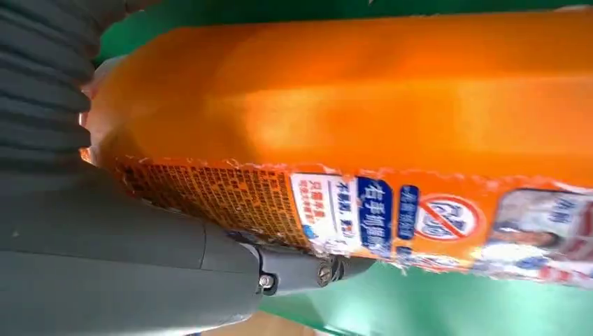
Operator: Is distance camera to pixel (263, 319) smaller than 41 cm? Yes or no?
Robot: no
